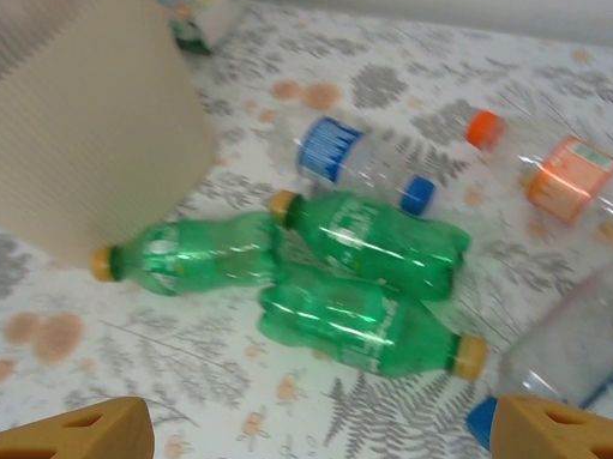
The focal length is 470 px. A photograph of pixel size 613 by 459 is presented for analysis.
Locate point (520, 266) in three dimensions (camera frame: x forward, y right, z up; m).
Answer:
(0.368, 0.169, -0.029)

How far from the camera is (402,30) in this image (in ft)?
1.714

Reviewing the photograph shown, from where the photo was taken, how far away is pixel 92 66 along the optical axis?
0.313 meters

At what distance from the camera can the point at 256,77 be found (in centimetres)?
53.1

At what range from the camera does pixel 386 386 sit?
344mm

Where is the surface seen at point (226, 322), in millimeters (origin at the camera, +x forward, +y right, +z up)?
(394, -67, -78)

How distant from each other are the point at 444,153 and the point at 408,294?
0.163 m

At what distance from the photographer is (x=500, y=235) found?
384mm

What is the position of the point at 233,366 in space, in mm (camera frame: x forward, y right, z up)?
(374, -58, -109)

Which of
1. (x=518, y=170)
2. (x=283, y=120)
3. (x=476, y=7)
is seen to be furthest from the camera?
(x=476, y=7)

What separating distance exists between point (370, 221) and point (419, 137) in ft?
0.475

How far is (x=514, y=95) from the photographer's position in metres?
0.451

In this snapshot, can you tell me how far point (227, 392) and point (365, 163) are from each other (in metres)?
0.212

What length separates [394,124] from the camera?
46.2 centimetres

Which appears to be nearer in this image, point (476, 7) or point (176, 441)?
point (176, 441)

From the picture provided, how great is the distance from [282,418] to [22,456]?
0.296 metres

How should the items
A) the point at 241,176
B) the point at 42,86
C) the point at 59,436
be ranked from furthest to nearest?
the point at 241,176, the point at 42,86, the point at 59,436

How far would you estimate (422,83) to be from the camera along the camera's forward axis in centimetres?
48.0

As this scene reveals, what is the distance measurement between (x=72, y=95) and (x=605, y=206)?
0.370 metres

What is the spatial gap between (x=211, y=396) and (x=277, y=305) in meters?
0.097

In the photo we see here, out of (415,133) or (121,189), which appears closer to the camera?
(121,189)

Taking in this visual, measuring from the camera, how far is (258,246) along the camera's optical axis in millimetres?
372

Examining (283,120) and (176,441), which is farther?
(283,120)
